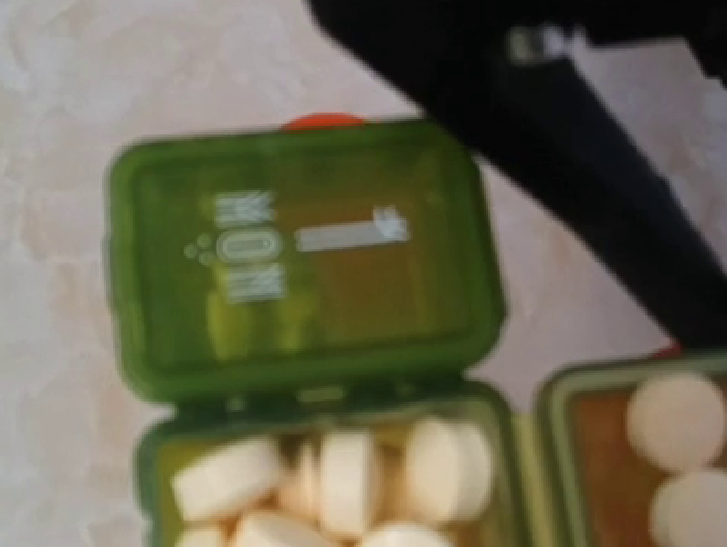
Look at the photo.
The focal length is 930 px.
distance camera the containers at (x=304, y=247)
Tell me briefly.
9.6 centimeters, roughly.
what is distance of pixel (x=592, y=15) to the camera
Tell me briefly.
Around 8.0 centimeters.
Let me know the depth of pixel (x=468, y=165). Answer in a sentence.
It's 10.0 centimeters away.
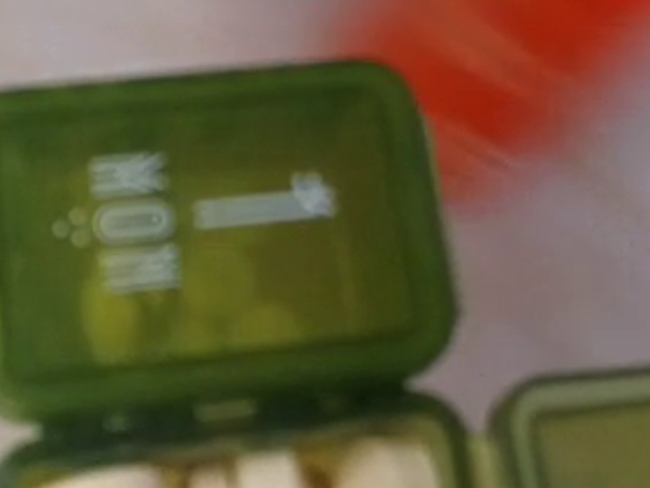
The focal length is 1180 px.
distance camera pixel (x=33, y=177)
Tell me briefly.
9.4 centimeters, roughly.
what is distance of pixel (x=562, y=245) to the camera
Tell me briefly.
Around 27.9 centimeters.
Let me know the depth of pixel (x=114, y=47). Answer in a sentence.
It's 26.2 centimeters away.
